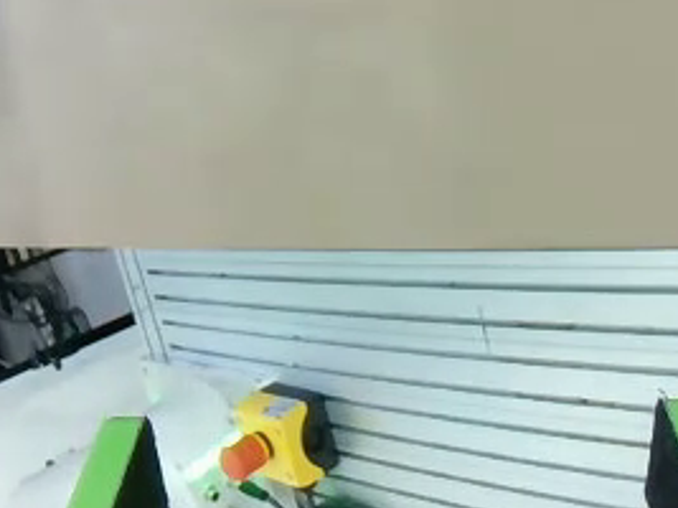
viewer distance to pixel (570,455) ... 0.68m
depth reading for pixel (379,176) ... 0.52m
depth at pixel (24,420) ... 1.18m
